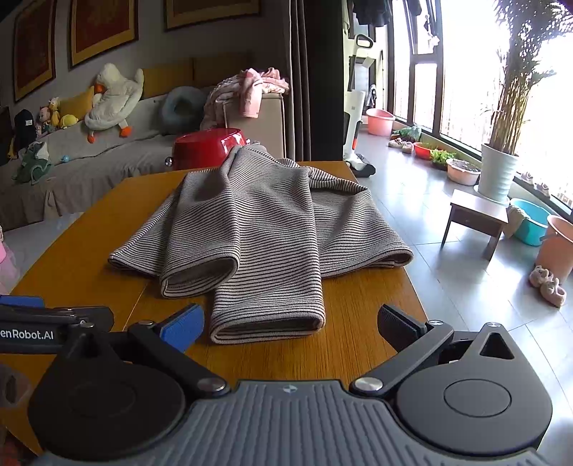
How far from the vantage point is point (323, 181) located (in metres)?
0.390

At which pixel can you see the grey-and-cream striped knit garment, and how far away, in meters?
(258, 229), 0.282 meters

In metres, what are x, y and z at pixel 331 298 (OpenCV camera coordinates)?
(0.036, 0.049, 0.231)

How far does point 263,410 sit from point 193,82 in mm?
1912

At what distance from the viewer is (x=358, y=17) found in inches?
85.02

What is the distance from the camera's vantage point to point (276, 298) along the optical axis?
205mm

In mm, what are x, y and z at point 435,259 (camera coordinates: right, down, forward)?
(689, 79, 1130)

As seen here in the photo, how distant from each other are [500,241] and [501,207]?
0.294 meters

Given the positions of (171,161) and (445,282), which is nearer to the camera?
(171,161)

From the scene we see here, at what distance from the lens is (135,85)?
136.9 cm

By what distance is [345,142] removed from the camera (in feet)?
5.967

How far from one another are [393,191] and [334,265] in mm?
1704

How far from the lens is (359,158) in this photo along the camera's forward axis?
1.939m

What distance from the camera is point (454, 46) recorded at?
1778 mm

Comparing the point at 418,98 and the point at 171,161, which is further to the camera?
the point at 418,98

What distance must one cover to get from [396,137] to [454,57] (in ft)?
4.475

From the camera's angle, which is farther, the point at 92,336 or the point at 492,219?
the point at 492,219

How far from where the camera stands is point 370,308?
21.7 centimetres
